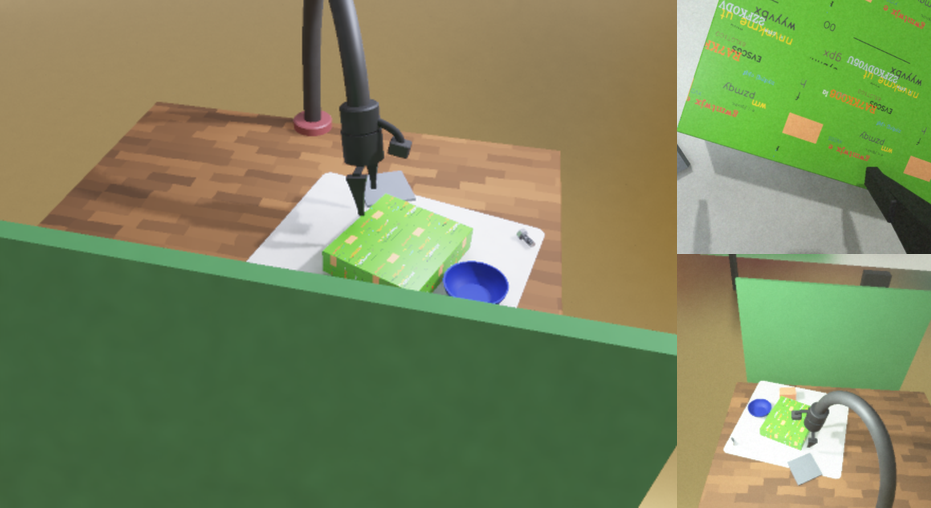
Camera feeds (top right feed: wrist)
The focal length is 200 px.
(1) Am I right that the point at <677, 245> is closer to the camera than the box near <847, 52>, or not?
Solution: No.
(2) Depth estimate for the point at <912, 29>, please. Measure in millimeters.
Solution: Relative to the camera, the point at <912, 29> sits at a depth of 126 millimeters.
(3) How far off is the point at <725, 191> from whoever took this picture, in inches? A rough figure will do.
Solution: Looking through the camera, the point at <725, 191> is about 6 inches away.
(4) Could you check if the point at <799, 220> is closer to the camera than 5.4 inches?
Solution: No.
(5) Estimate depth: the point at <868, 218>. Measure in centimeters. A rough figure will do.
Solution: The depth of the point at <868, 218> is 21 centimeters.
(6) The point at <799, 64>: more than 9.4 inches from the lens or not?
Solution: No.
